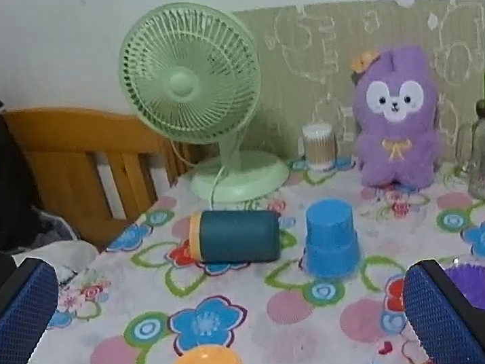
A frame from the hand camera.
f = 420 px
[request] How long would the blue cup be if I held it up to a ruler, in cm? Round it.
[reply] My estimate is 9cm.
